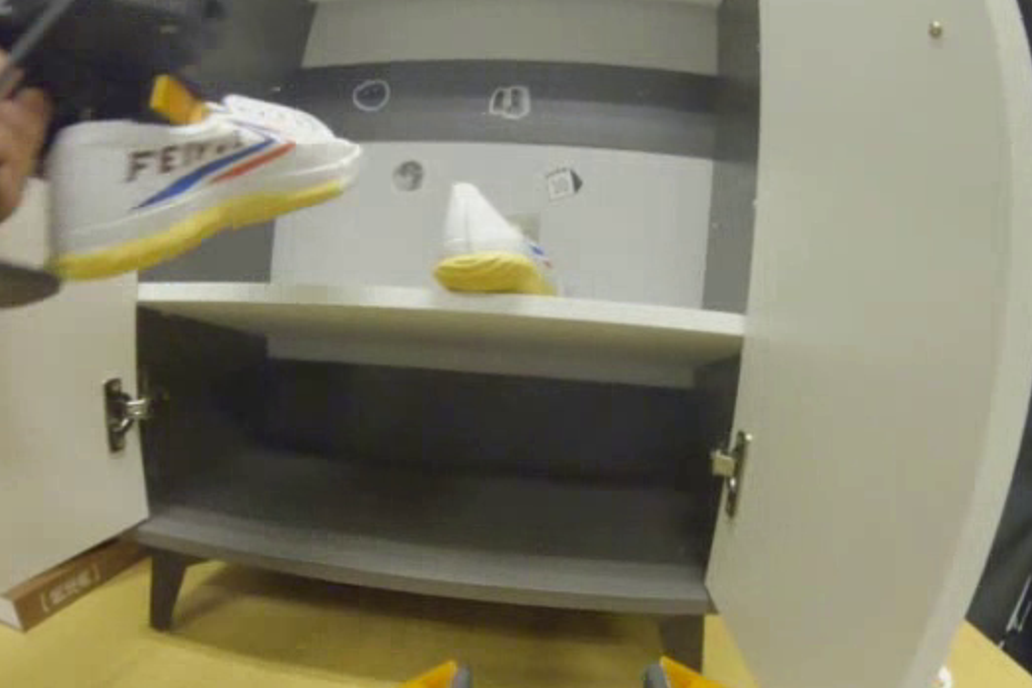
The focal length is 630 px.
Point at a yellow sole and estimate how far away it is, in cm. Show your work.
Location: (474, 271)
Opposite edges: (435, 273), (541, 273)
Size in the image = 541 - 435 = 106 px
True size ≈ 5.9 cm
Depth = focal length · true size / size in the image = 630 · 5.9 / 106 = 35.1 cm
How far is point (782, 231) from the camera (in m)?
0.29
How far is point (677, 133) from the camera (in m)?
0.55
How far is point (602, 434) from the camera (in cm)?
61.9
